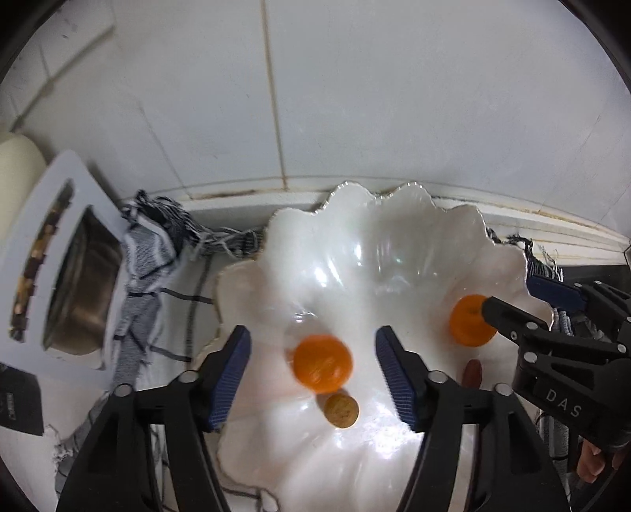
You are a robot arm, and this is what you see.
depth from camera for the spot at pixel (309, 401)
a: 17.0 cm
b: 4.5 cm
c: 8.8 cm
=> a
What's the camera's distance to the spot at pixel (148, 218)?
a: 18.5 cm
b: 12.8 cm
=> a
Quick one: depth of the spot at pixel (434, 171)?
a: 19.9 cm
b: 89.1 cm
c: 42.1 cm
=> a
